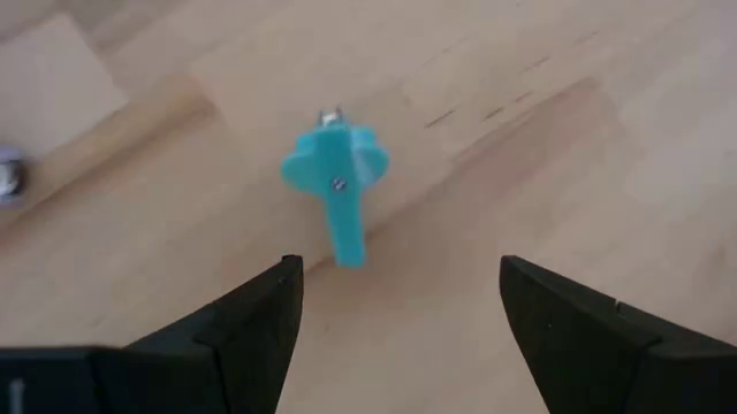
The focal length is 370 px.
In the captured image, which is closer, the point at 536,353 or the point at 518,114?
the point at 536,353

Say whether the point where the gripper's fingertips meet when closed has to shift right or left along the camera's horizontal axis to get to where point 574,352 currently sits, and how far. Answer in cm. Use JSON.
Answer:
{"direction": "right", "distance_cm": 3.1}

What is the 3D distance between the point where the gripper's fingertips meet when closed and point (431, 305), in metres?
0.052

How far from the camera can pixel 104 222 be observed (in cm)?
14.2

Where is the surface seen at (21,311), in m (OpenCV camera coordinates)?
(-0.133, 0.038, 0.140)

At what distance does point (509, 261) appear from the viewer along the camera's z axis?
0.103 m

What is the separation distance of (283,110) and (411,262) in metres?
0.080

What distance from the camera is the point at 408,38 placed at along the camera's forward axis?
0.497 feet

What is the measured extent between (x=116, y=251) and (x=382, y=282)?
105mm

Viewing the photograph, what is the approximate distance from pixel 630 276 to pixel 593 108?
76mm

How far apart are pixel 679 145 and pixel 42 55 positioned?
264 millimetres

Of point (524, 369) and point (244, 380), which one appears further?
point (524, 369)

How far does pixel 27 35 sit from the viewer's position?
0.138 metres

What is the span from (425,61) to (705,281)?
159mm

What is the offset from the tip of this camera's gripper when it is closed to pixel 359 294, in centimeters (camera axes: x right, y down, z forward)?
(-1.5, 1.5, 4.3)

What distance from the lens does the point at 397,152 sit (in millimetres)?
152

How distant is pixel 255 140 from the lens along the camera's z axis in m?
0.147

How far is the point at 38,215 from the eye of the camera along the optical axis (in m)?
0.140

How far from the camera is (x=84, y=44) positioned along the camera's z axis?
14.0cm

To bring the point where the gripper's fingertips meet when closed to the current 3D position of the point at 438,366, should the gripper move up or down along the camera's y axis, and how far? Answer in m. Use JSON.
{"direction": "down", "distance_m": 0.046}

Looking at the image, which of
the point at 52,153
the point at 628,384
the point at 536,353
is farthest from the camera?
the point at 52,153

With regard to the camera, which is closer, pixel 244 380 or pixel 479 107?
pixel 244 380

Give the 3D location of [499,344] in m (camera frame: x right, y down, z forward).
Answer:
(0.054, 0.057, 0.158)

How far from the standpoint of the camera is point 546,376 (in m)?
0.084

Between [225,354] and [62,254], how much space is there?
125 millimetres

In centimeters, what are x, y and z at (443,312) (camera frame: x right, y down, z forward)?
(3.0, 4.3, 15.6)

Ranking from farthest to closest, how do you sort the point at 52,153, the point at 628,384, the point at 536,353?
the point at 52,153 → the point at 536,353 → the point at 628,384
